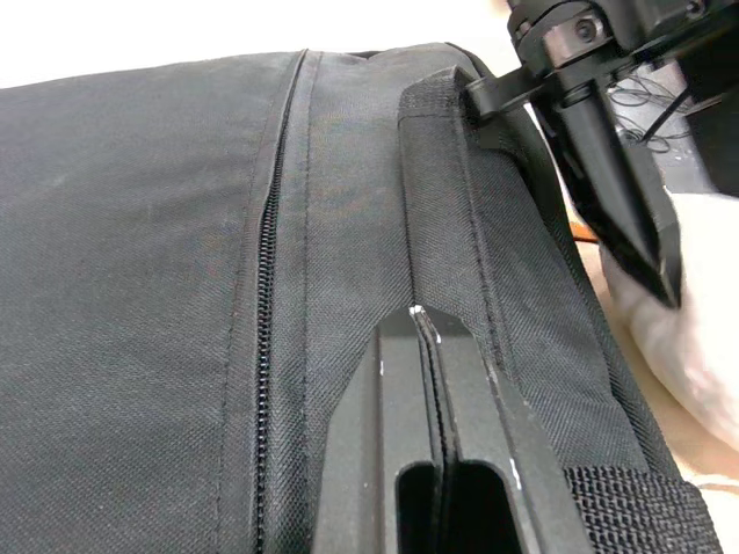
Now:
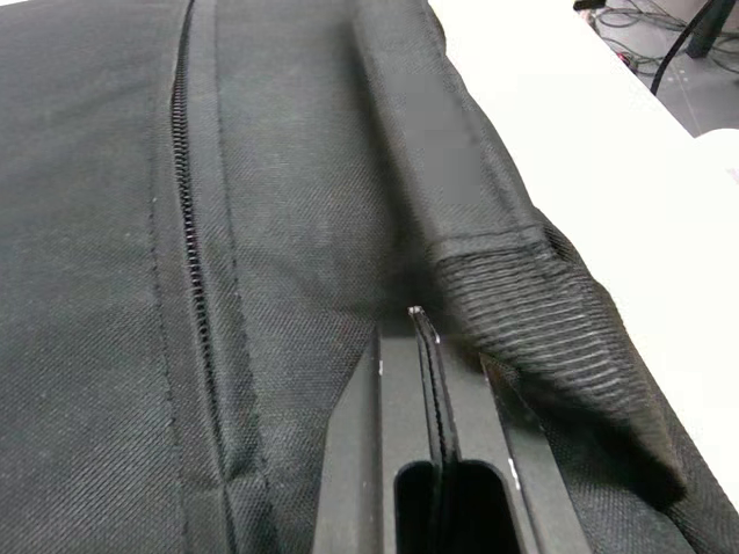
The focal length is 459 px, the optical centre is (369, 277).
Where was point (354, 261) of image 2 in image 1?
hidden
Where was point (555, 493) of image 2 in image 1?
on the gripper
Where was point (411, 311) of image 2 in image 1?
on the gripper
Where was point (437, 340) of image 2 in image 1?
on the gripper
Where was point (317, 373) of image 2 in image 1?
hidden
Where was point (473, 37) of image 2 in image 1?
hidden
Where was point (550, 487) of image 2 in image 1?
on the gripper
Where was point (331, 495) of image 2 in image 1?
on the gripper
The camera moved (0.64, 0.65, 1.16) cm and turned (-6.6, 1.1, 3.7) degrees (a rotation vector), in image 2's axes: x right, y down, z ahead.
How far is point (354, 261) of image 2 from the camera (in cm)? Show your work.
Match in image 1: hidden, so can't triangulate
Depth ≈ 10.6 cm
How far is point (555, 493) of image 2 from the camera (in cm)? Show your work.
Match in image 1: it moves with the camera, so can't triangulate
Depth ≈ 5.7 cm
